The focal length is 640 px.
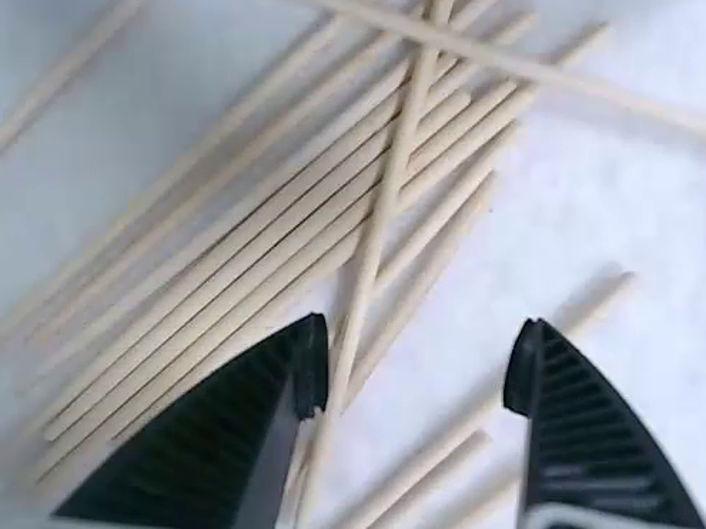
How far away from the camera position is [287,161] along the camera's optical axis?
195mm

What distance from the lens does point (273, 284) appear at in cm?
19.9

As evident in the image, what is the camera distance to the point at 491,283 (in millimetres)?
192

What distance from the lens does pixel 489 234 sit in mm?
191

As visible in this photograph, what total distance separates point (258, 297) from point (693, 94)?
5.53 inches

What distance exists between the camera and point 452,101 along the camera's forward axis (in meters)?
0.187

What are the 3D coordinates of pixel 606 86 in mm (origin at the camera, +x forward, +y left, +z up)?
(184, -73, 51)

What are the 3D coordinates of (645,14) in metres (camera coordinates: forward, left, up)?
(0.181, -0.083, 0.071)

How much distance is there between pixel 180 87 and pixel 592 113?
0.405ft

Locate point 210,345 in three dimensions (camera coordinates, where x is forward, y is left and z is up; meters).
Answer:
(0.202, 0.045, -0.025)

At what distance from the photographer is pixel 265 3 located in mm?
194

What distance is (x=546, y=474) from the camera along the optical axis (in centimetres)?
8.9

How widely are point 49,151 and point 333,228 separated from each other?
0.093 meters

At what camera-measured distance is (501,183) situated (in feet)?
0.621

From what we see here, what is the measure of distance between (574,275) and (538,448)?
105 mm

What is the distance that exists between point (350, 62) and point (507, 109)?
0.048 m

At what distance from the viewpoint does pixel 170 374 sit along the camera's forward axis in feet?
0.671

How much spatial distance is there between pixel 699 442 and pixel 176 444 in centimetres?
16.0
